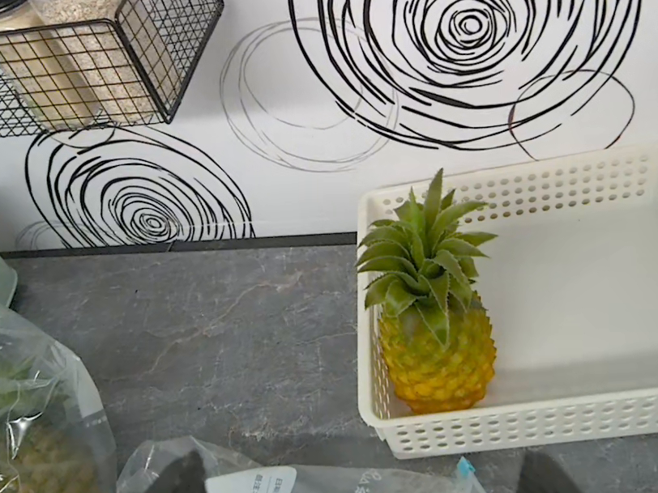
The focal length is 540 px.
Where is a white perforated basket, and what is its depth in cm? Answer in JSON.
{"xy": [649, 333], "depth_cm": 50.6}
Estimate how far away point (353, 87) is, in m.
0.583
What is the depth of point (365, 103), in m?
0.594
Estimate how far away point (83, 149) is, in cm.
69.7
